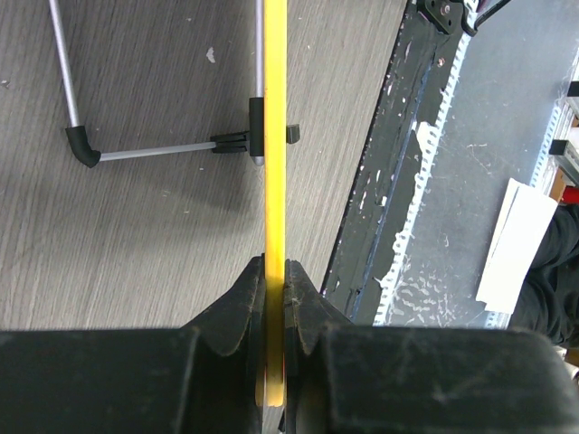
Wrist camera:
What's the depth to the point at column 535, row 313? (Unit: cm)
About 97cm from the camera.
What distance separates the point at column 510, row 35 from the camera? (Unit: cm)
It's about 56cm away.
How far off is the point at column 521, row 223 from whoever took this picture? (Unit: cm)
Depth: 68cm.
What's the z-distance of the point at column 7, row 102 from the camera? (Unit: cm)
Maybe 21cm.
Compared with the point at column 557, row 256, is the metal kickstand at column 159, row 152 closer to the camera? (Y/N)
Y.
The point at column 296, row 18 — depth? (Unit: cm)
Estimated at 32cm.
